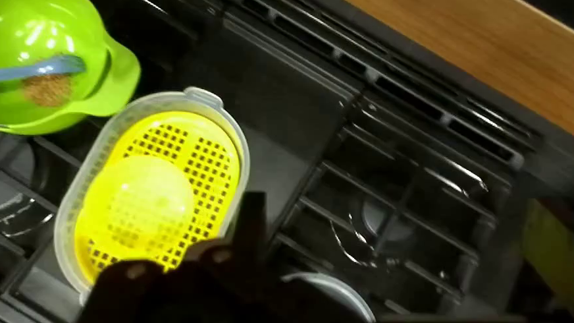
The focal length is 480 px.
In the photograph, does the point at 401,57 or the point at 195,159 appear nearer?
the point at 195,159

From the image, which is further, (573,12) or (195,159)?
(195,159)

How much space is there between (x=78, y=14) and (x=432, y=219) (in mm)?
533

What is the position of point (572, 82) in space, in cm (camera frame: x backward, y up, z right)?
(-21.6, 3.7, 13.1)

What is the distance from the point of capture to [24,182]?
24.81 inches

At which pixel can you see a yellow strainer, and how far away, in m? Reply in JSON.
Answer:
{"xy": [212, 168], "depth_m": 0.620}

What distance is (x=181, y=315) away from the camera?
112mm

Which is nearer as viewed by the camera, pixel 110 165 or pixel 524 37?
pixel 524 37

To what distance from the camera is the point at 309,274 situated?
22.95 inches

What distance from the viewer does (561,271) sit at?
0.136 m

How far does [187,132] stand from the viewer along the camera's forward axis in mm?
633

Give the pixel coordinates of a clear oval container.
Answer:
[242,151]

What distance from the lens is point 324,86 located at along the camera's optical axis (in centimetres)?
70.9

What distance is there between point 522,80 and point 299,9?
1.767 feet

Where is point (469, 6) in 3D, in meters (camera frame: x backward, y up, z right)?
(-0.215, 0.070, 0.082)

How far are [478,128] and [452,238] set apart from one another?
173 mm

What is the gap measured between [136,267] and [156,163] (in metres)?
0.495

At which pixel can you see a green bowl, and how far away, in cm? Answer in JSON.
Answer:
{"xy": [78, 16], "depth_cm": 60.0}

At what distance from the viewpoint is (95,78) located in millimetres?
622

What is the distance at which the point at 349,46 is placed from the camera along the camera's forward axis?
72.5cm
